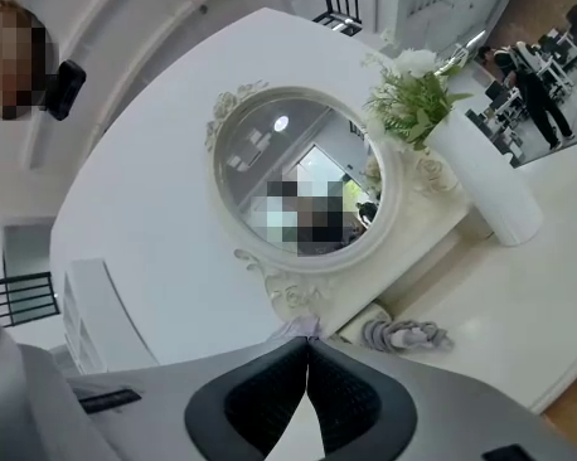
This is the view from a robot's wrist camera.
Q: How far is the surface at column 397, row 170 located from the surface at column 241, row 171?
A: approx. 0.474 metres
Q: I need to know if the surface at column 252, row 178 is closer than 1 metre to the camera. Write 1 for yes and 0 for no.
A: 1
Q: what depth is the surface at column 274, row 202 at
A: approx. 0.593 metres
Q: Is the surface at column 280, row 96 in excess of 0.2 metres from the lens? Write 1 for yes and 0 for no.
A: 1
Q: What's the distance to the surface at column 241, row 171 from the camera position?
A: approx. 0.623 metres
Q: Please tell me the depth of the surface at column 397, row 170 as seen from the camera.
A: approx. 0.421 metres
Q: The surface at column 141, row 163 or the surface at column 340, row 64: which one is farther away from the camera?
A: the surface at column 141, row 163
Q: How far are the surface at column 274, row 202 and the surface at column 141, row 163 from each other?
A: approx. 0.749 metres
